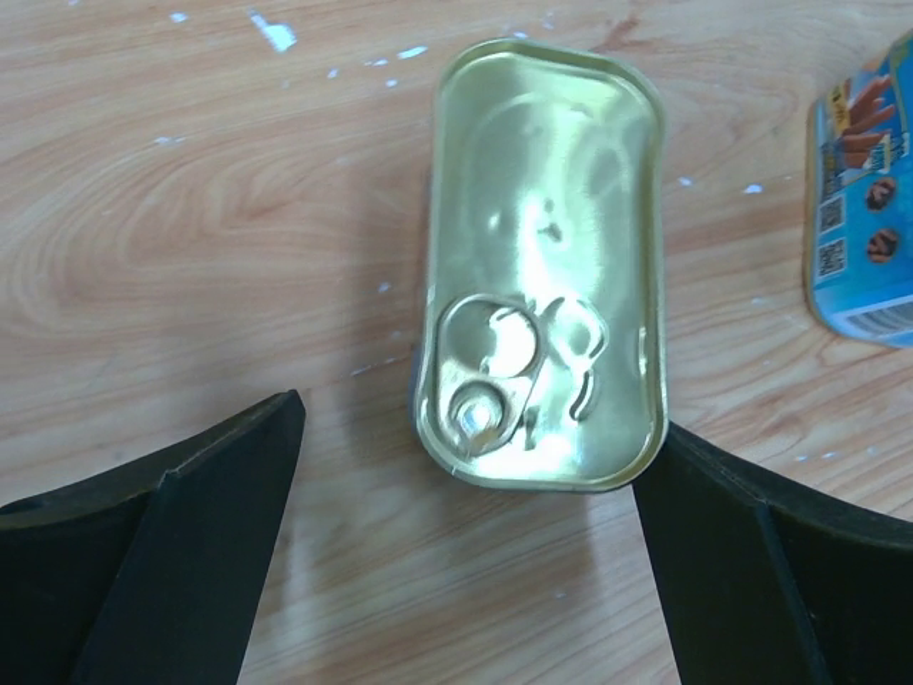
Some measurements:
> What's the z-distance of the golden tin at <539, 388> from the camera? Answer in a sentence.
In this image, the depth of the golden tin at <539, 388> is roughly 11 centimetres.
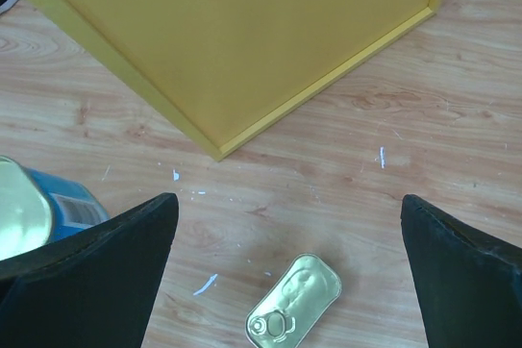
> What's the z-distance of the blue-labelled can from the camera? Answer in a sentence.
In this image, the depth of the blue-labelled can is roughly 16 centimetres.
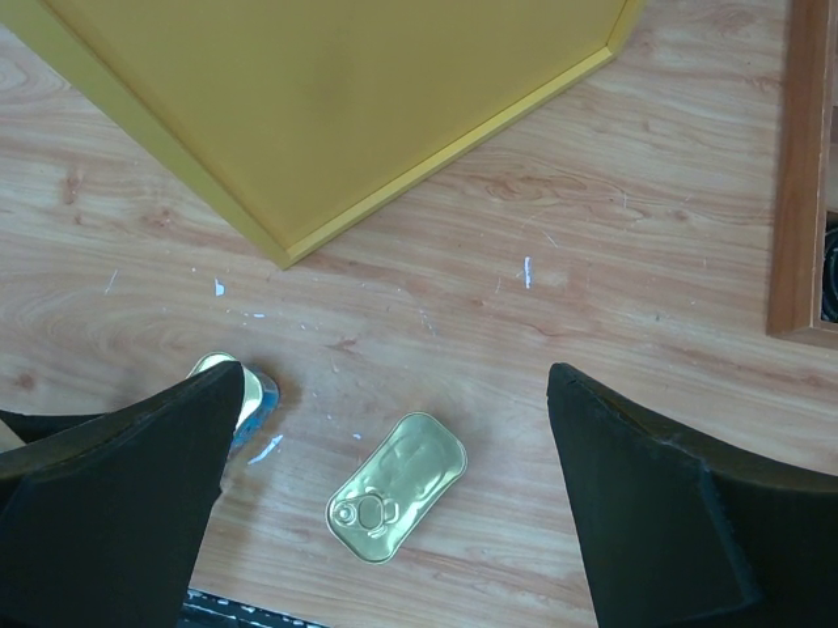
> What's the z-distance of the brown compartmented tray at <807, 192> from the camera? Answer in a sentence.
In this image, the depth of the brown compartmented tray is roughly 38 centimetres.
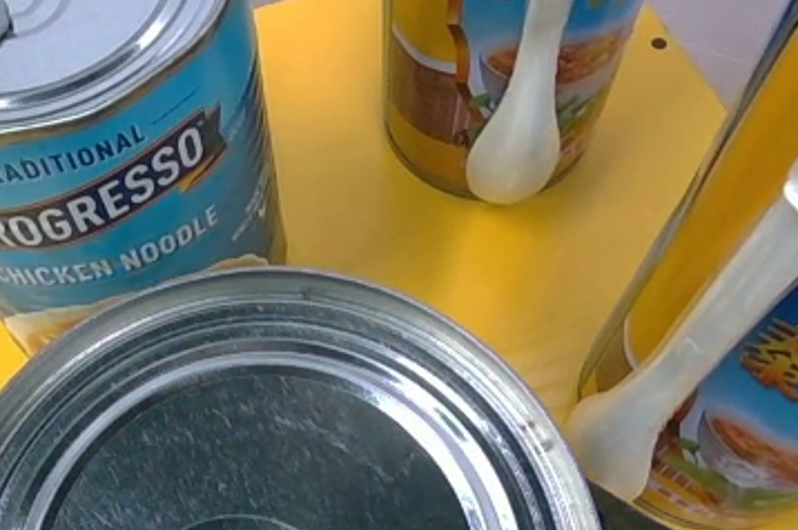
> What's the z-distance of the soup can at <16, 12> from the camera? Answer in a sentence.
In this image, the depth of the soup can at <16, 12> is roughly 15 centimetres.
